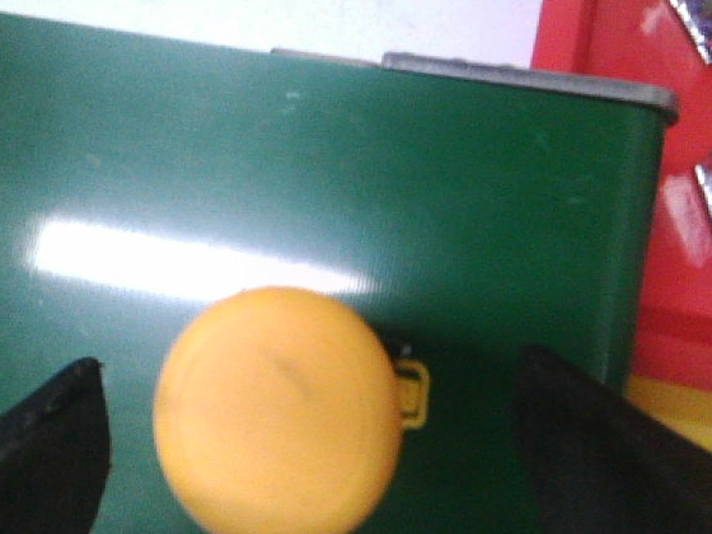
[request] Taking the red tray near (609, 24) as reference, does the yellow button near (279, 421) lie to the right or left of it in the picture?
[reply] left
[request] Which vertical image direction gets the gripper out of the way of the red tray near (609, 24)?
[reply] down
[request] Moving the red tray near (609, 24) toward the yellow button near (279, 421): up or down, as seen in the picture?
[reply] down
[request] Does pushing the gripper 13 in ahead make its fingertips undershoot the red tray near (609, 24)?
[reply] No
